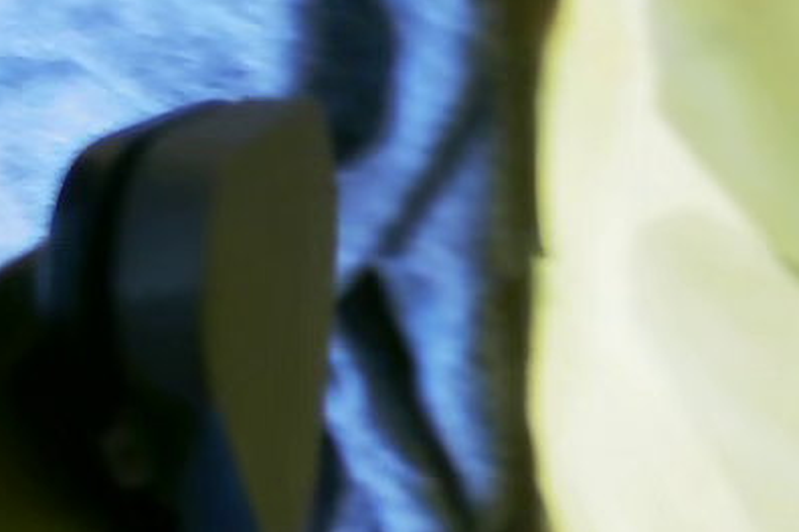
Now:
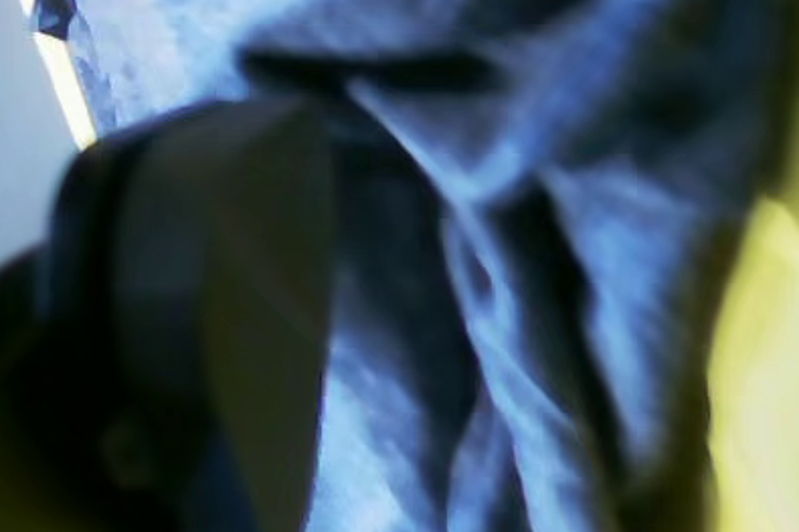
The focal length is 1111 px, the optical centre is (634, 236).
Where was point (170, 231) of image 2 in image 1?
on the gripper
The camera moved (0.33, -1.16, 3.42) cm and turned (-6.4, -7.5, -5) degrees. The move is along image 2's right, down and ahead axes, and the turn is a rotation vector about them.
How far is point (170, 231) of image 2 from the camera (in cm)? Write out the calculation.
Match in image 1: it moves with the camera, so can't triangulate
Estimated depth ≈ 8.5 cm
